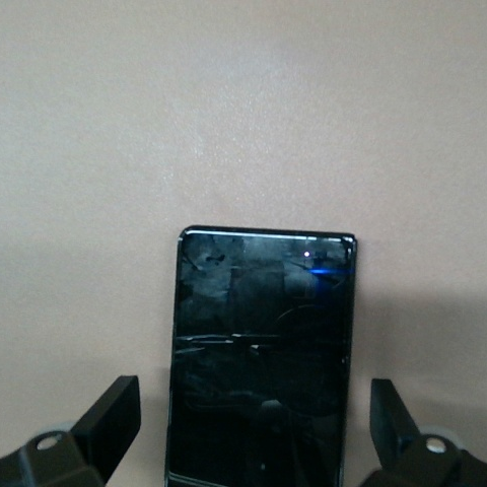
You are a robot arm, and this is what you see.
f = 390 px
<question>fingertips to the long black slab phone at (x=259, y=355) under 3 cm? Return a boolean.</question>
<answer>true</answer>
